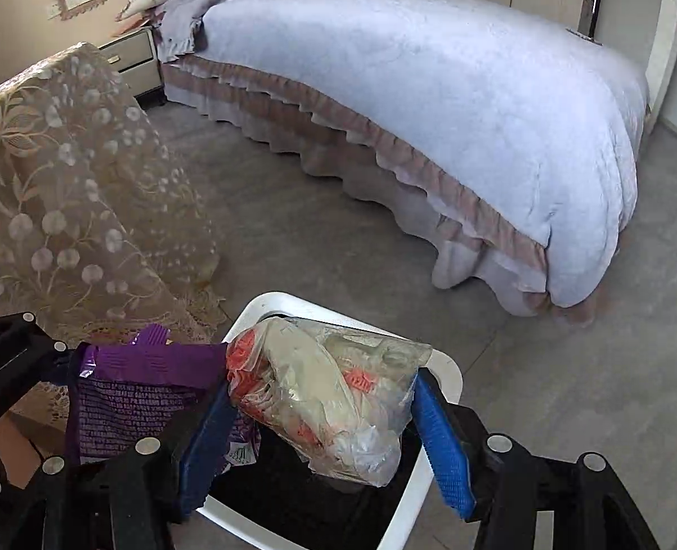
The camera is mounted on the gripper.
the surface at (305, 228) observed depth: 80.0 centimetres.
nearest pick (the surface at (46, 373), the surface at (278, 242)): The surface at (46, 373).
the surface at (246, 212) z-depth: 84.2 centimetres.
